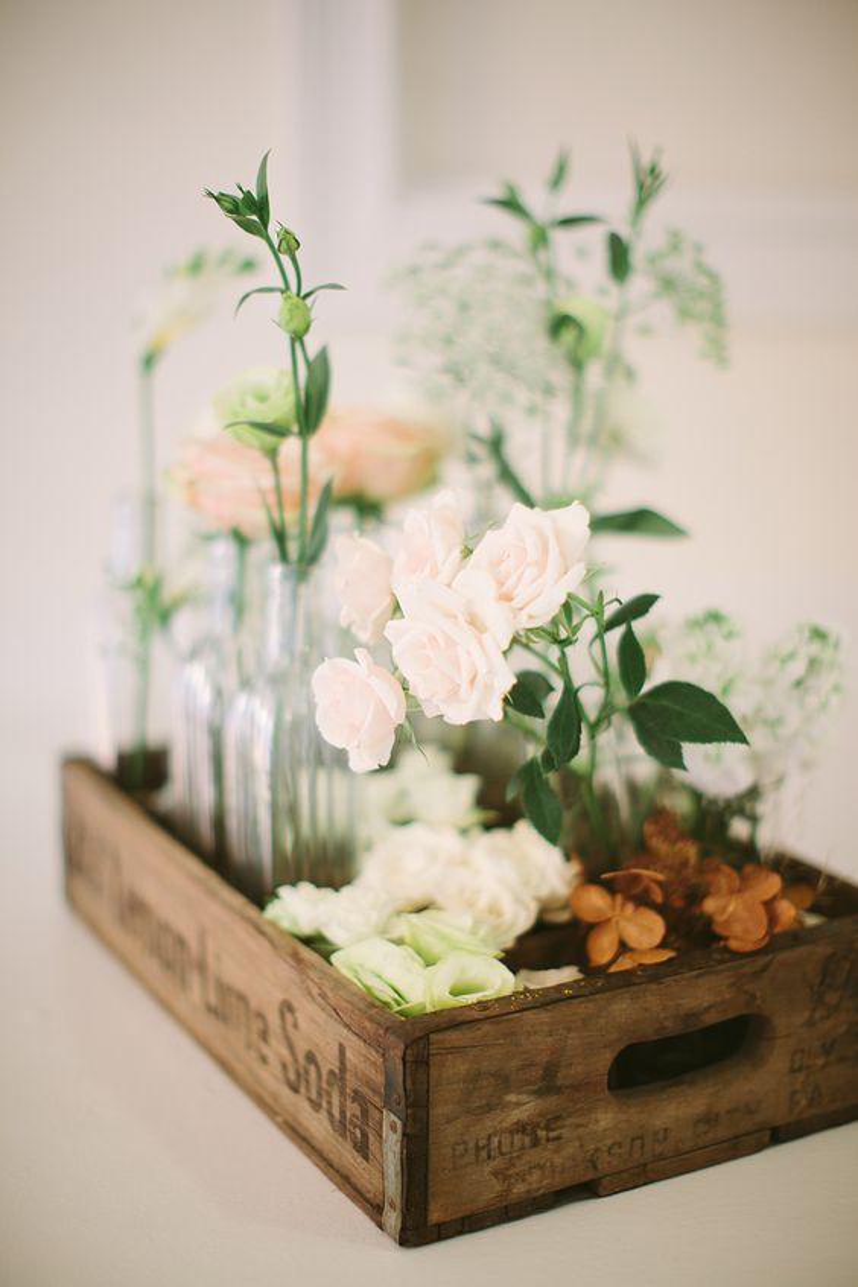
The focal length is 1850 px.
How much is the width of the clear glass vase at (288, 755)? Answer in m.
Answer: about 0.066 m
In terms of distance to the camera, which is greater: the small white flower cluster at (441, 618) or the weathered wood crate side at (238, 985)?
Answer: the weathered wood crate side
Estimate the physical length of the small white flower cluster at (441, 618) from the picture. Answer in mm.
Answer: about 156 mm
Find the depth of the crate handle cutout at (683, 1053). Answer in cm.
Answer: about 94.5 cm
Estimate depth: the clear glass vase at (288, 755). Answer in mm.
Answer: about 1031 mm
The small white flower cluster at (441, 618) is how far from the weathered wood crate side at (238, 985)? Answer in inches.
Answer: about 10.2 in
